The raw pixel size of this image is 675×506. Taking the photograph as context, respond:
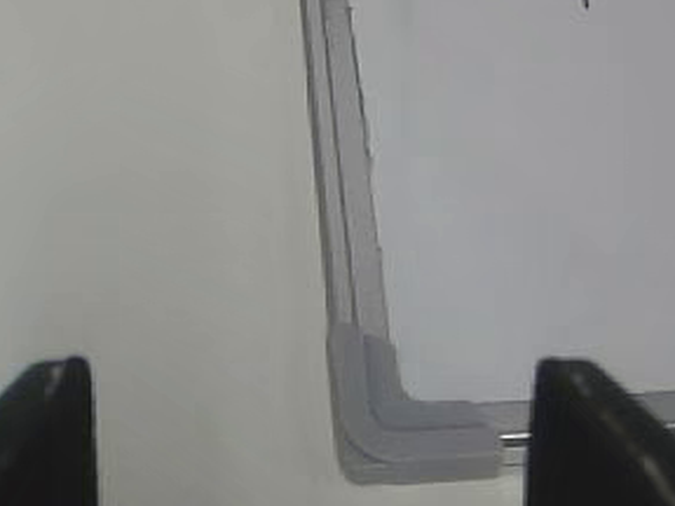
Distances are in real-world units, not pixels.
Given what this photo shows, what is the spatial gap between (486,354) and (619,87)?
12.2cm

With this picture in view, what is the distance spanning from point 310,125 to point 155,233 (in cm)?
7.1

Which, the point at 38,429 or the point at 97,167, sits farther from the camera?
the point at 97,167

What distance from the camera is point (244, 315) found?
37.8 centimetres

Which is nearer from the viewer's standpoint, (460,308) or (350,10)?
(460,308)

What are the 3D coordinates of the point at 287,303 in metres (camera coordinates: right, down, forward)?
(-0.017, 0.016, 0.380)

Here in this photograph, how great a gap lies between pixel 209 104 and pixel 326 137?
48 mm

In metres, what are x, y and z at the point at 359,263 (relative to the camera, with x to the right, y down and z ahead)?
(0.007, 0.003, 0.385)

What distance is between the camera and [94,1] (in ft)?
1.502

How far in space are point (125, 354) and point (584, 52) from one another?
0.203 metres

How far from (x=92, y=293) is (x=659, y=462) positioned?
303 millimetres

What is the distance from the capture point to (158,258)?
39.0 cm

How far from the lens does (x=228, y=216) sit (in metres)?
0.399

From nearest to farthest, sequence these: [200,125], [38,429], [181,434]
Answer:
[38,429], [181,434], [200,125]

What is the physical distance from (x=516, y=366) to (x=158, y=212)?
0.434 ft

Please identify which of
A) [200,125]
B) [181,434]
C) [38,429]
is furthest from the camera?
[200,125]

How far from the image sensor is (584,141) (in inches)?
16.16

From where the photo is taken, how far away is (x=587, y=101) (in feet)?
1.379

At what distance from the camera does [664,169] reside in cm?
40.3

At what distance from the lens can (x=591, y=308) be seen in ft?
1.227

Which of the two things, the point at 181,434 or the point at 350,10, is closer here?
the point at 181,434

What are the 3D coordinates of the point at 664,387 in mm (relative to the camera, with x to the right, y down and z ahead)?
(97, 39, 359)

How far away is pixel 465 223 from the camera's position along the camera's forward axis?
1.288 ft
